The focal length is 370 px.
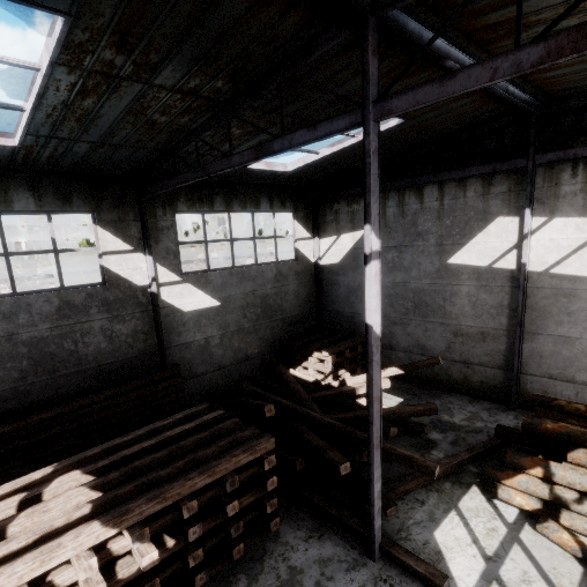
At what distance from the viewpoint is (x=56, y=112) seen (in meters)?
6.67

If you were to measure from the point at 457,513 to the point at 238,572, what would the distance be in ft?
14.9

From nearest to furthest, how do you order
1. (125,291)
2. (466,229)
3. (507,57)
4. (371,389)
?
(507,57) → (371,389) → (125,291) → (466,229)

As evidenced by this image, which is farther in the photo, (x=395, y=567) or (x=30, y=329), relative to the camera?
(x=30, y=329)

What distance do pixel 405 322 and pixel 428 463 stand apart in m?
7.44

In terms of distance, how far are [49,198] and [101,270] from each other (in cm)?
223

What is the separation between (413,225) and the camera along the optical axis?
13.6 meters

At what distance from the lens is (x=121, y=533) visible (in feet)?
16.8

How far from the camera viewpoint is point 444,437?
1042 cm

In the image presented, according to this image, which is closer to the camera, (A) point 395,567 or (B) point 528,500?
(A) point 395,567

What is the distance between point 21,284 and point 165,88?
1525 cm

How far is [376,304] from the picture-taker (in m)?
5.81

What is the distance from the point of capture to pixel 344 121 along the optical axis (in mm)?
5717

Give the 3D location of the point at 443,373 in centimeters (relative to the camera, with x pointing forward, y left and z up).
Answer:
(1350, -531, -293)

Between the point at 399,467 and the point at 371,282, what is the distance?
19.2ft

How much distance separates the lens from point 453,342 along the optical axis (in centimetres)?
1311

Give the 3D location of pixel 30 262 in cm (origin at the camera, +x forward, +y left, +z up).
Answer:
(2067, 1537, 174)

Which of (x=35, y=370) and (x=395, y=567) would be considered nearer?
(x=395, y=567)

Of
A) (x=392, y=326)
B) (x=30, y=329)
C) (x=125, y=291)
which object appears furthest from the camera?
(x=392, y=326)

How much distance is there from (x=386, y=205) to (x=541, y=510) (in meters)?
10.3

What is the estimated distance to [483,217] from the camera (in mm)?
12023

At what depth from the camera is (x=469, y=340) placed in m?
12.7

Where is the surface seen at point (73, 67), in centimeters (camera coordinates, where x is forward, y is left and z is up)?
(551, 327, 332)
